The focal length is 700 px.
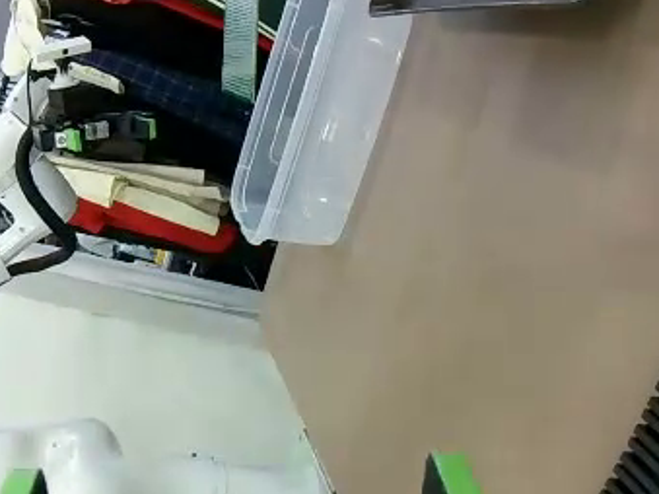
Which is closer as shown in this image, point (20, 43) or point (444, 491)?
point (444, 491)

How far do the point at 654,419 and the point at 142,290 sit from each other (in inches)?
78.91

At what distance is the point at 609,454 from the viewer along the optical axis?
0.357m

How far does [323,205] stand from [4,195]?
0.460 metres

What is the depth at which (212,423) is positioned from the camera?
2.072 m

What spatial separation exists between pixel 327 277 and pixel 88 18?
133.2 cm

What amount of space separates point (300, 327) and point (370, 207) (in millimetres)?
200

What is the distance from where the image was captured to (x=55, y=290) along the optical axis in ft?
6.433

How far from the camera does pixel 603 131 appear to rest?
430mm

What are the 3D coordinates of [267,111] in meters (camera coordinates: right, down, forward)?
(-0.078, -0.175, 0.892)

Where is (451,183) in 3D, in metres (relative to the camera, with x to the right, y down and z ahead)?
(0.108, -0.055, 0.605)

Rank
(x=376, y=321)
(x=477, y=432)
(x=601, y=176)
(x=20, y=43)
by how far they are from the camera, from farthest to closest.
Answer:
1. (x=20, y=43)
2. (x=376, y=321)
3. (x=477, y=432)
4. (x=601, y=176)

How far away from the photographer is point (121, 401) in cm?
197.7

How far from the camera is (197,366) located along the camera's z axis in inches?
79.74

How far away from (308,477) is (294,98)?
1.806ft

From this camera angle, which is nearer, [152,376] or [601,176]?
[601,176]

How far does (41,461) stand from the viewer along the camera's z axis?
2.874 feet

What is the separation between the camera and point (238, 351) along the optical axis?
2.057 metres

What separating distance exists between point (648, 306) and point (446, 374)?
20.9 centimetres

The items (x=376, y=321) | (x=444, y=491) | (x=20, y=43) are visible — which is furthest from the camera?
(x=20, y=43)

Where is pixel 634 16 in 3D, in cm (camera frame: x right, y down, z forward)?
(20.4, -15.0, 41.5)

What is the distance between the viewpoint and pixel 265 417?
2.118 meters

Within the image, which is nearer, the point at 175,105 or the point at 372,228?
the point at 372,228
